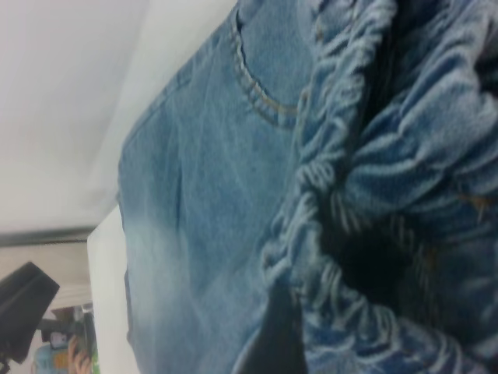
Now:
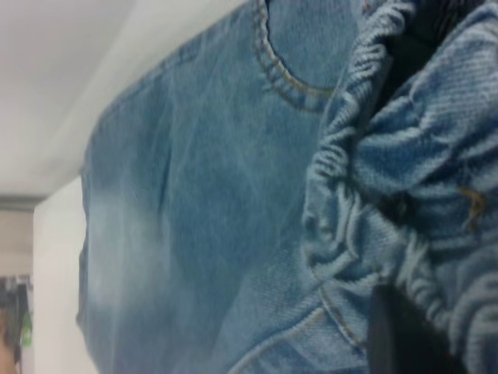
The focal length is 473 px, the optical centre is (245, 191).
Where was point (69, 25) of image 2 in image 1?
[84, 70]
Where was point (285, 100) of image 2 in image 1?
[264, 118]
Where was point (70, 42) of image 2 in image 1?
[88, 85]
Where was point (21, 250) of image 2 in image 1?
[79, 279]
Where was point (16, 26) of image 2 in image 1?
[38, 78]
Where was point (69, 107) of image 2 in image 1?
[100, 142]
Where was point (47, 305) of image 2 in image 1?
[106, 328]
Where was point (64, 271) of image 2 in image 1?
[116, 295]
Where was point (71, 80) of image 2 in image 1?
[96, 118]
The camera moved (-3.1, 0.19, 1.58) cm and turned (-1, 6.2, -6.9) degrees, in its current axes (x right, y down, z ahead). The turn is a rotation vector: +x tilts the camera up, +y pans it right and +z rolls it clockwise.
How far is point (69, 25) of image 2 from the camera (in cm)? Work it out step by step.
Match in image 1: (84, 70)
Lens distortion: small
Corrected for the turn = (84, 70) rotated by (1, -6.2, 6.9) degrees = (41, 33)
Parallax in x = 41 - 69 = -28 px
Pixels from centre = 41 - 245 = -204 px
Depth = (focal length * move right - pixels from centre * move ahead) / parallax = (473 * (-3.1) - (-204) * 1.58) / (-28) = (-1466.3 - (-322.32)) / (-28) = -1143.98 / (-28) = 40.9 cm
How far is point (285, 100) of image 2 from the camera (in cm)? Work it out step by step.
Match in image 1: (264, 118)
Lens distortion: small
Corrected for the turn = (264, 118) rotated by (1, -6.2, 6.9) degrees = (222, 109)
Parallax in x = 222 - 285 = -63 px
Pixels from centre = 222 - 245 = -23 px
Depth = (focal length * move right - pixels from centre * move ahead) / parallax = (473 * (-3.1) - (-23) * 1.58) / (-63) = (-1466.3 - (-36.34)) / (-63) = -1429.96 / (-63) = 22.7 cm
